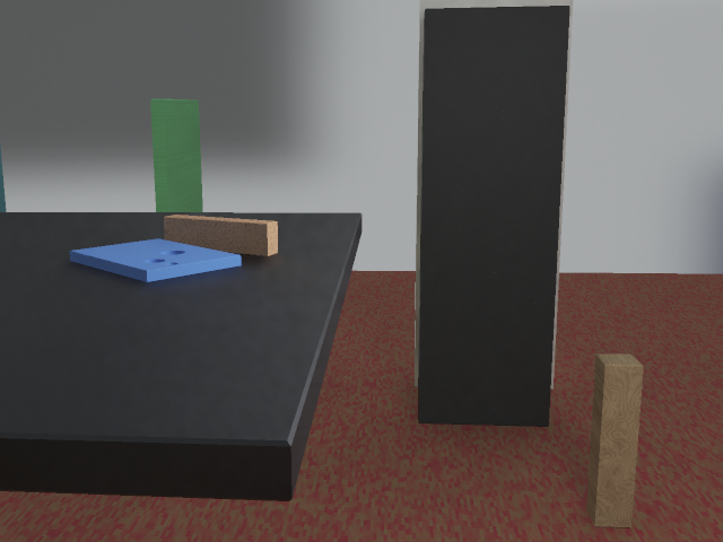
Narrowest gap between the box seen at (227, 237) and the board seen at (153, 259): 0.006 m
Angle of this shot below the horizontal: 12°
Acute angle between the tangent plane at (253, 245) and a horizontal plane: 90°
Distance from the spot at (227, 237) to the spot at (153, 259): 0.105 m
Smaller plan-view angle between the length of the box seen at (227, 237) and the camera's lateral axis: 25°
